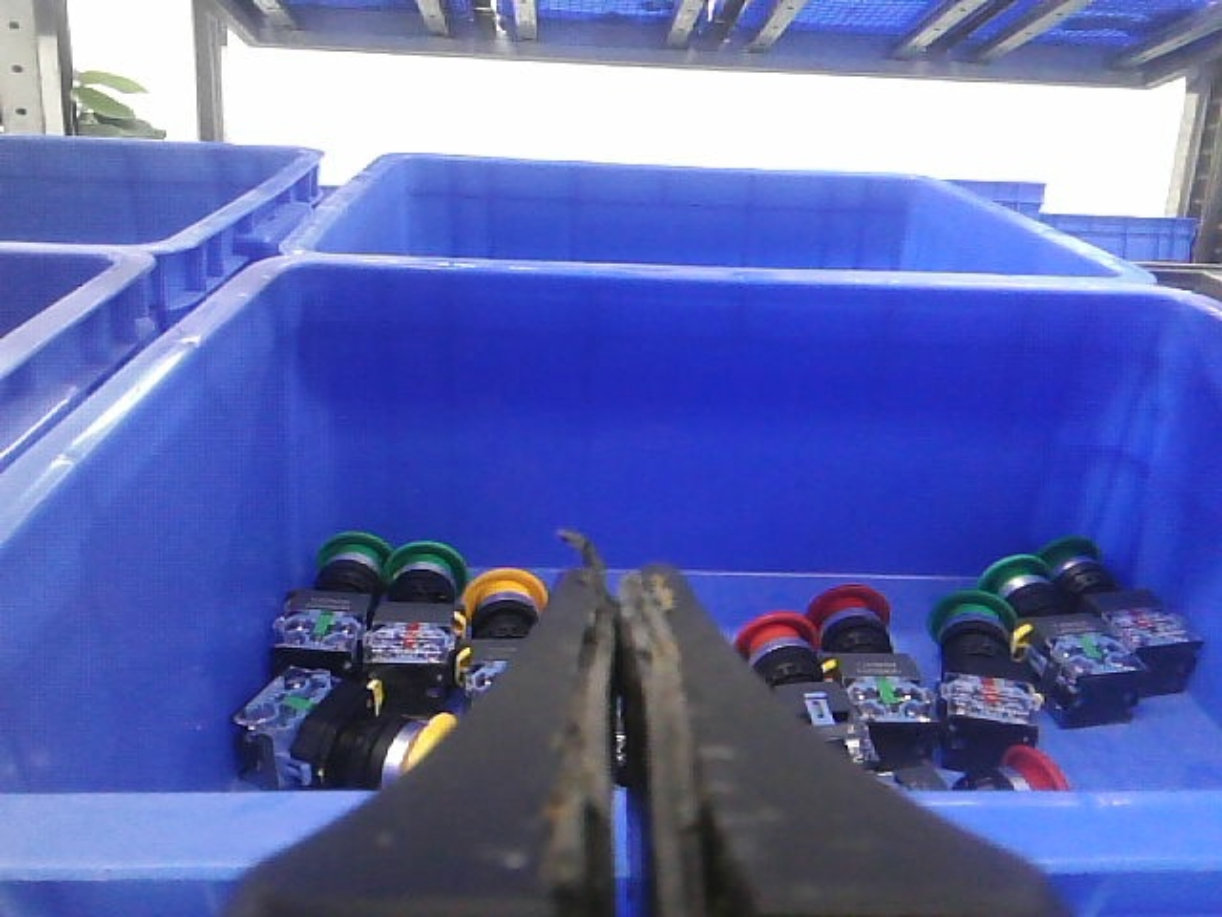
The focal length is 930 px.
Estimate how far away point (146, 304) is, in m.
0.41
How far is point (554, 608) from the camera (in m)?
0.11
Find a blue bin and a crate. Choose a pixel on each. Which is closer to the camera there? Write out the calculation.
Blue bin: at (783, 434), depth: about 45.0 cm
Crate: at (464, 209), depth: about 73.2 cm
Comparison: 45.0 < 73.2
Closer to the camera: blue bin
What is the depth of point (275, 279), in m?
0.39
